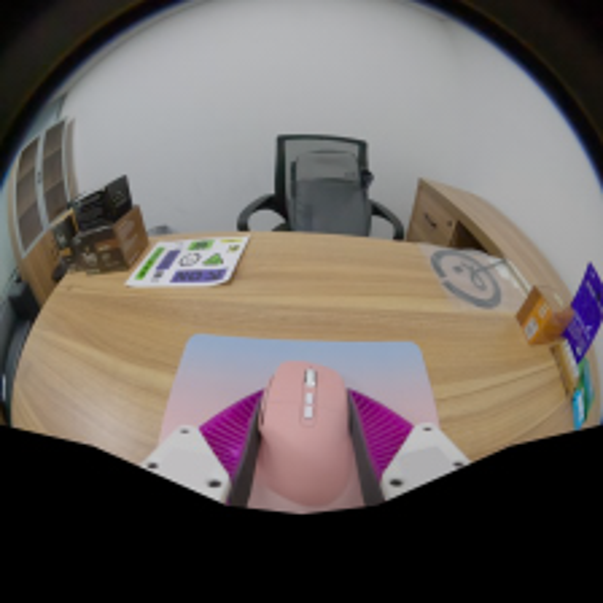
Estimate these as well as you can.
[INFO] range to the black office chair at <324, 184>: 0.870 meters
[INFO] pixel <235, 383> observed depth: 0.209 meters
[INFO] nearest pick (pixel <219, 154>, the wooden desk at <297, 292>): the wooden desk at <297, 292>
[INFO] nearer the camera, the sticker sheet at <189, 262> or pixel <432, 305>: pixel <432, 305>
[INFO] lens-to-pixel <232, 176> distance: 1.371 meters
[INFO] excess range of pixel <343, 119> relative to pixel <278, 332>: 0.834 meters
